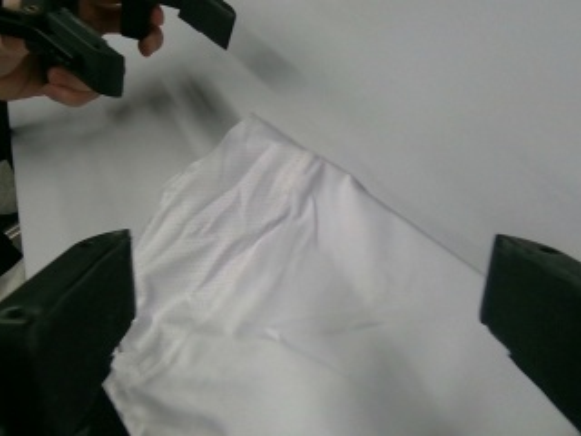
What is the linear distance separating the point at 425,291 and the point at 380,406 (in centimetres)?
5.1

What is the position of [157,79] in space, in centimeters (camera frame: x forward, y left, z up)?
(32.8, 11.4, 11.8)

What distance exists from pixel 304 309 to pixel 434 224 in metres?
0.076

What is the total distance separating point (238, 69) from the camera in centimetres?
30.3

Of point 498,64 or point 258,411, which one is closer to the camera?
point 258,411

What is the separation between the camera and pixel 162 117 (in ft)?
0.979

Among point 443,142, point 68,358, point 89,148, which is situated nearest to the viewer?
point 68,358

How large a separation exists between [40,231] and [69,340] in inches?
10.09

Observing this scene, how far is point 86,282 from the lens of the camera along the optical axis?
0.215 ft

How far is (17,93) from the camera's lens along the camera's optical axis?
0.887 ft

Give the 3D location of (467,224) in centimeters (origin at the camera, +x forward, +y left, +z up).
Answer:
(19.2, -8.4, -0.3)

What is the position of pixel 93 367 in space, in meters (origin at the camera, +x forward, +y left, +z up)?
(0.067, 0.035, -0.026)

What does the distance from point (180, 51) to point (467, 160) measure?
0.256m

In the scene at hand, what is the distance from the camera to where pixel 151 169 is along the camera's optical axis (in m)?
0.271

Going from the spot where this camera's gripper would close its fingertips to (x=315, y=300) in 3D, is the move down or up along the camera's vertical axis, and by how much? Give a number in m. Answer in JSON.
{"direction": "down", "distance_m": 0.031}

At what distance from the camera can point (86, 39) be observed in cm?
16.9

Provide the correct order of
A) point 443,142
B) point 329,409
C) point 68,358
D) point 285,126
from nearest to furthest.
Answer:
1. point 68,358
2. point 329,409
3. point 443,142
4. point 285,126

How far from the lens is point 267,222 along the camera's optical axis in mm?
208

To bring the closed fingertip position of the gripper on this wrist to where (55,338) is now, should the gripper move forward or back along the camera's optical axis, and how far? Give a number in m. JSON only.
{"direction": "back", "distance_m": 0.055}

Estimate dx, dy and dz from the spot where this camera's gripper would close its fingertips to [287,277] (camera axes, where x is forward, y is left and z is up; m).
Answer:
(0.088, 0.004, -0.021)

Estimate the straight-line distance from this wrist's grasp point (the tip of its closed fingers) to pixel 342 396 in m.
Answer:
0.088

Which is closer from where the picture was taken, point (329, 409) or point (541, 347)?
point (541, 347)

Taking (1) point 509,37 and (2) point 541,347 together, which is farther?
(1) point 509,37

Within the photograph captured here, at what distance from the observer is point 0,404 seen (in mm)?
53

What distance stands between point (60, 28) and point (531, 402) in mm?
247

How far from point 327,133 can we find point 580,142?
0.418 feet

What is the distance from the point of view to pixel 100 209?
266 mm
